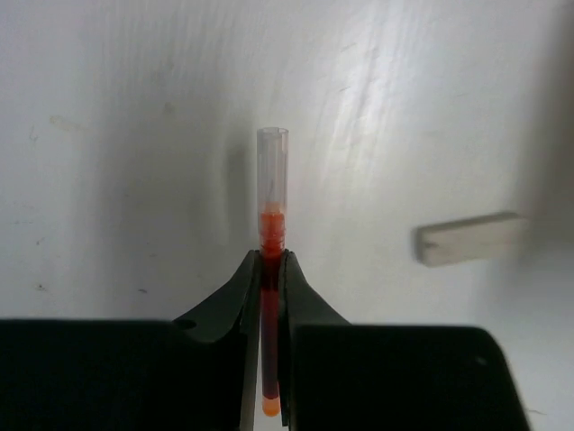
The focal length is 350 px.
From the look of it, the grey eraser located at 469,238 is 19 centimeters from the camera.
The camera sees the spot at 403,147 at a depth of 17 centimeters.
The thin red pen located at 272,224 is at a depth of 14 centimeters.
In camera coordinates, the spot at 322,275 has a depth of 19 centimeters.
